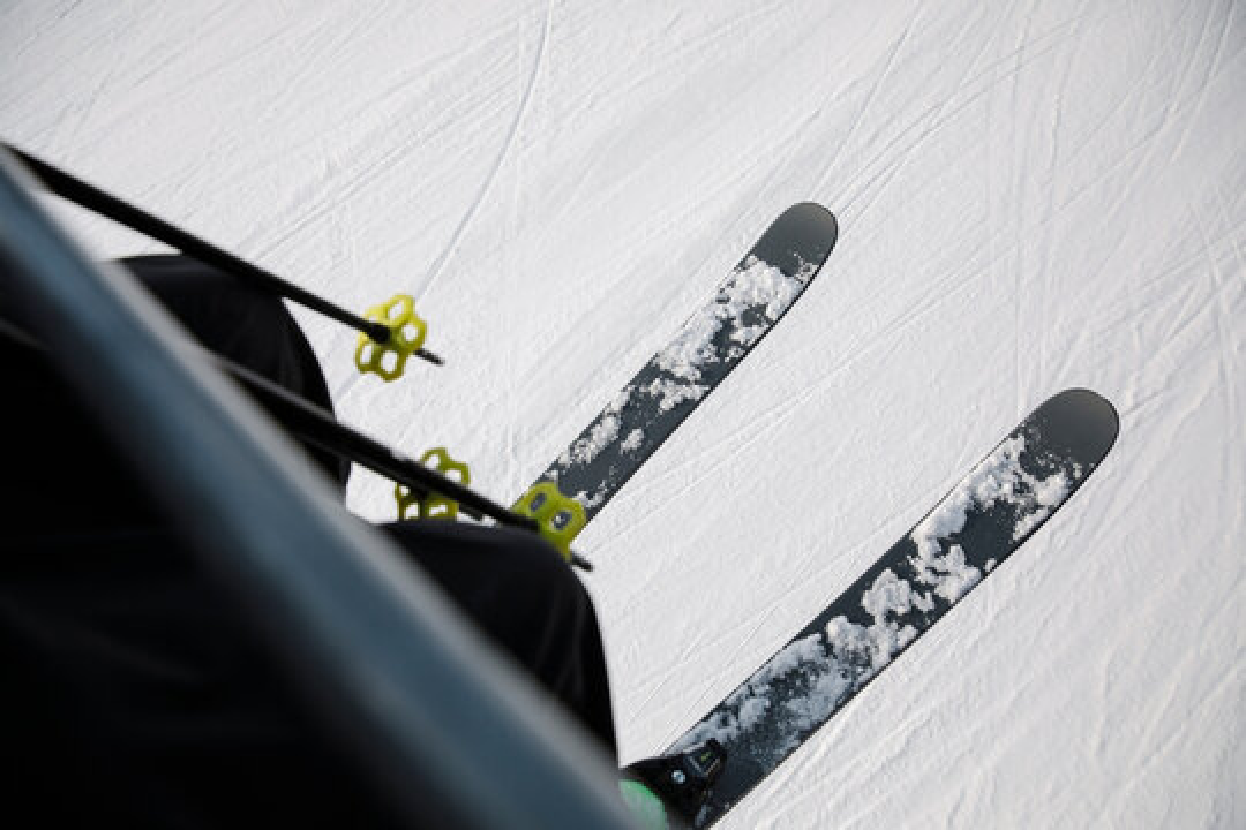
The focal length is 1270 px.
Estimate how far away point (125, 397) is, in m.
0.756
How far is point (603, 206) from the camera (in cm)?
241.1
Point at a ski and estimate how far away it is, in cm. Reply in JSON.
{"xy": [686, 370], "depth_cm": 202.9}
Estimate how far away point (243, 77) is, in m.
2.653
